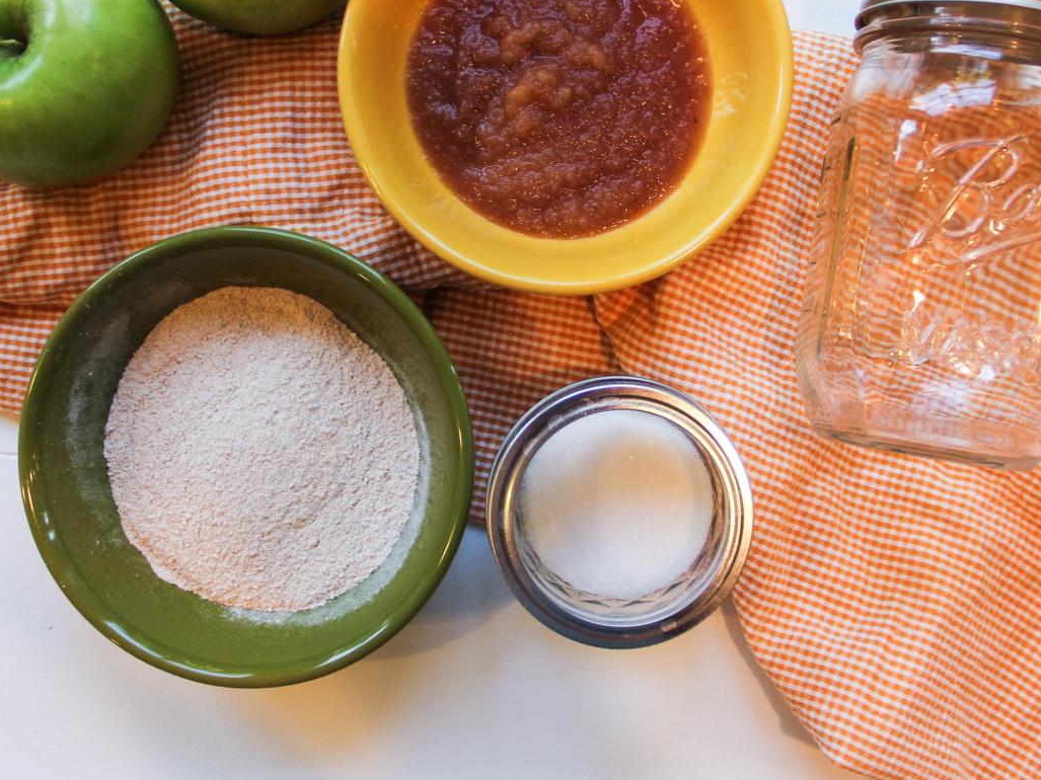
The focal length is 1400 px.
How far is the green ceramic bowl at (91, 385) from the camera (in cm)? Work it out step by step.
Edge pixels: (246, 226), (246, 688)
Real size ≈ 14.3 cm
Size in pixels = 688 − 226 = 462 px
Depth = focal length × real size ÷ size in pixels = 1400 × 14.3 ÷ 462 = 43.3 cm
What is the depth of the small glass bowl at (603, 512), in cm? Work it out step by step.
Edge pixels: (619, 375), (619, 648)
Real size ≈ 8.4 cm
Size in pixels = 648 − 375 = 273 px
Depth = focal length × real size ÷ size in pixels = 1400 × 8.4 ÷ 273 = 43.1 cm
